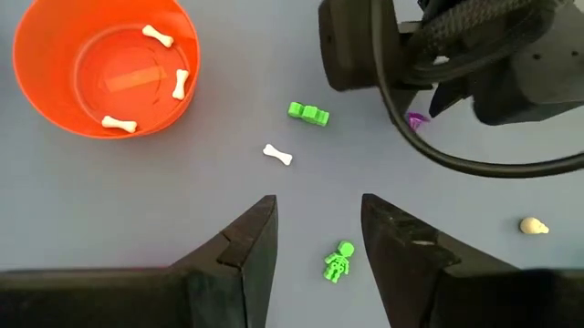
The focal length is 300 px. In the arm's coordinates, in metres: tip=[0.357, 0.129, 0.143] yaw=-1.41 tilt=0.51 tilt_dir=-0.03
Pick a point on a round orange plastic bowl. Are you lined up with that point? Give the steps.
Round orange plastic bowl: at (55, 100)
Going straight down, the gripper lands at: (284, 208)
Error right in the image ≈ -0.167 m
Error up in the image ≈ 0.075 m
Image right, in the arm's axes = (cos(yaw), sin(yaw)) = (cos(-1.41), sin(-1.41)) = (0.160, -0.987)
Image up, in the arm's axes = (-sin(yaw), cos(yaw)) = (0.987, 0.160)
Move = error right · image right + error up · image up = -0.167 · (0.160, -0.987) + 0.075 · (0.987, 0.160) = (0.047, 0.177) m
Target = tip + move = (0.357, 0.129) + (0.047, 0.177) = (0.404, 0.306) m
Length of the move = √(0.047² + 0.177²) = 0.183 m
Lined up (within 0.02 m)? 0.183 ≥ 0.02, so no
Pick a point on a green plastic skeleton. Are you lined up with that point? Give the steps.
Green plastic skeleton: at (338, 261)
Going straight down, the gripper lands at: (284, 208)
Error right in the image ≈ 0.045 m
Error up in the image ≈ -0.043 m
Image right, in the arm's axes = (cos(yaw), sin(yaw)) = (cos(-1.41), sin(-1.41)) = (0.160, -0.987)
Image up, in the arm's axes = (-sin(yaw), cos(yaw)) = (0.987, 0.160)
Move = error right · image right + error up · image up = 0.045 · (0.160, -0.987) + (-0.043) · (0.987, 0.160) = (-0.035, -0.051) m
Target = tip + move = (0.357, 0.129) + (-0.035, -0.051) = (0.322, 0.078) m
Length of the move = √((-0.035)² + (-0.051)²) = 0.062 m
Lined up (within 0.02 m)? 0.062 ≥ 0.02, so no
